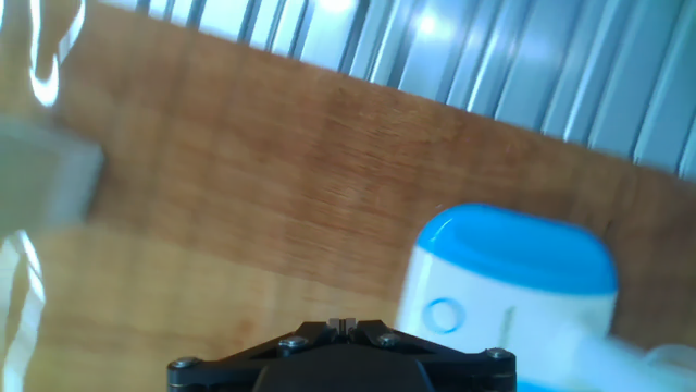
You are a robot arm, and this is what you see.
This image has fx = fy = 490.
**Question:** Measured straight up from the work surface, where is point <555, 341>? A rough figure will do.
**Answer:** 33 millimeters.

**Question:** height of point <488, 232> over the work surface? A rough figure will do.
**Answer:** 21 millimeters.

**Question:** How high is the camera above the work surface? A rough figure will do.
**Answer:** 377 millimeters.

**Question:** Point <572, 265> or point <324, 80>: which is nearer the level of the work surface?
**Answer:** Point <324, 80>.

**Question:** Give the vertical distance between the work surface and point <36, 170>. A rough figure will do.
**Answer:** 75 millimeters.

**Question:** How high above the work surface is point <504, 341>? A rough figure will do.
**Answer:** 31 millimeters.

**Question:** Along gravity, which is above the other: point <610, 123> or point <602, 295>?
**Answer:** Point <602, 295>.

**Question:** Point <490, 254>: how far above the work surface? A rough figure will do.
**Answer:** 24 millimeters.

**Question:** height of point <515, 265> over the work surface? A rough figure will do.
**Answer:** 26 millimeters.

